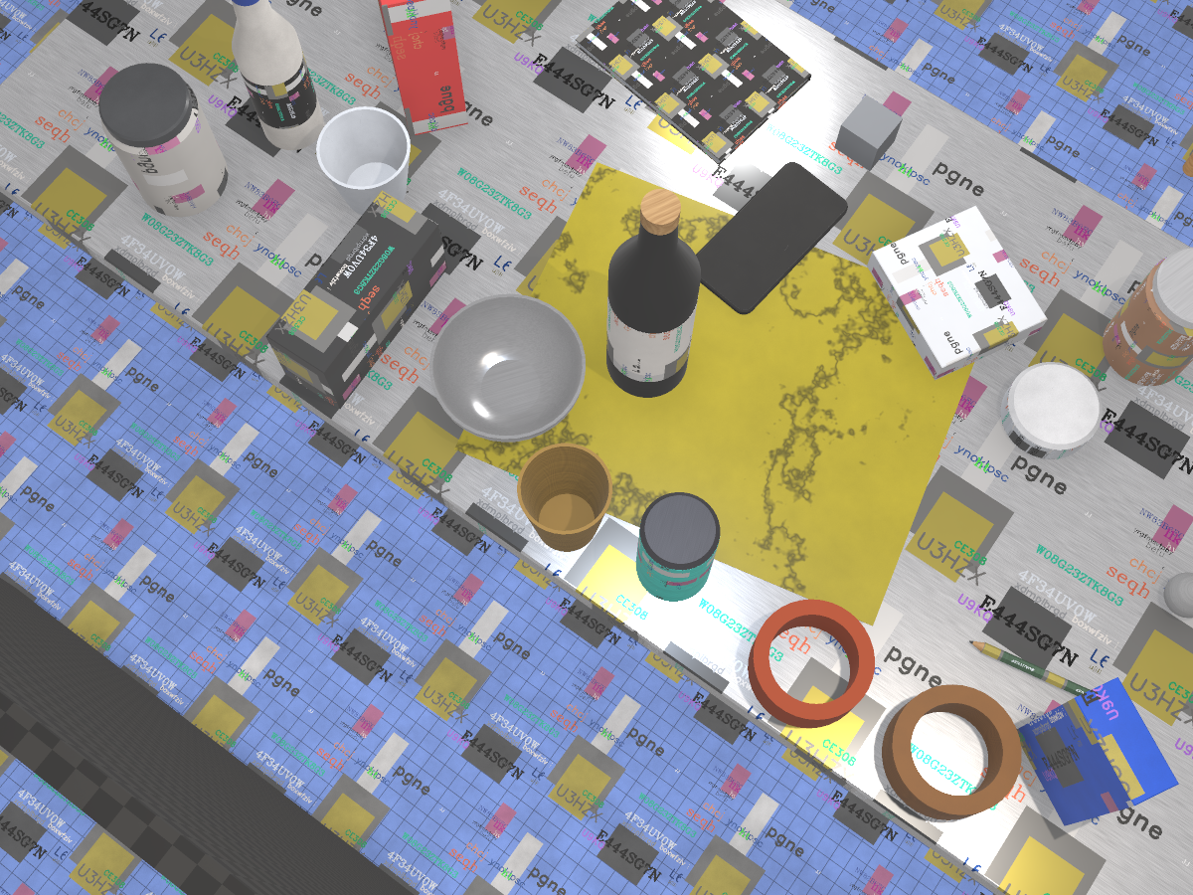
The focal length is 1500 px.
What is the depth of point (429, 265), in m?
1.39
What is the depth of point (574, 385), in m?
1.36
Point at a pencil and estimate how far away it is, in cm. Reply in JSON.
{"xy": [1030, 668], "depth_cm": 130.1}
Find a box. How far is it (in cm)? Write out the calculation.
Position in the image: (359, 299)
Opposite edges: (296, 381), (423, 215)
Size in the image = √((423 − 296)² + (381 − 215)²) = 209 px
True size ≈ 18.9 cm
Distance = focal length × true size / size in the image = 1500 × 18.9 / 209 = 135.6 cm
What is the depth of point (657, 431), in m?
1.38
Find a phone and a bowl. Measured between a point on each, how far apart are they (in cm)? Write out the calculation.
Phone: pixel (768, 237), depth ≈ 143.6 cm
Bowl: pixel (507, 367), depth ≈ 139.6 cm
Difference in the image plane ≈ 27.8 cm
Depth difference = 143.6 − 139.6 = 4.0 cm
Total distance = √(difference in the image plane² + depth difference²) = √(27.8² + 4.0²) = 28.1 cm
